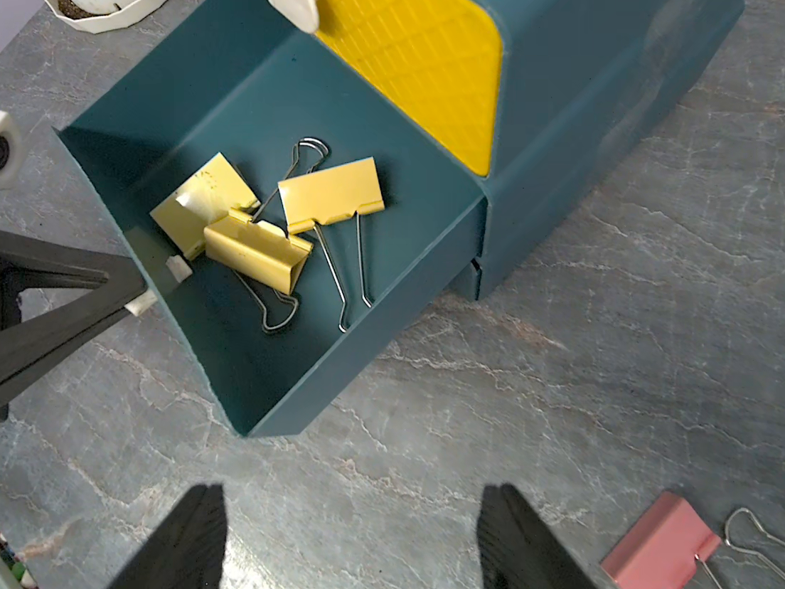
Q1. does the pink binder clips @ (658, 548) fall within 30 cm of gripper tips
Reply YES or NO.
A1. YES

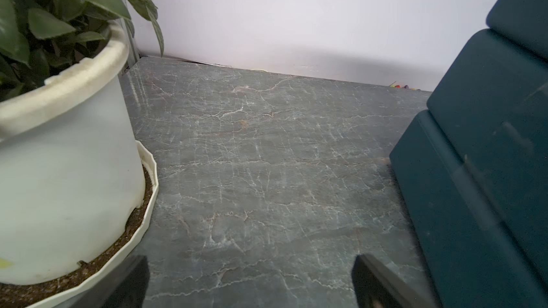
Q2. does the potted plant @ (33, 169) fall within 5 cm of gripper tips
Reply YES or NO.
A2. NO

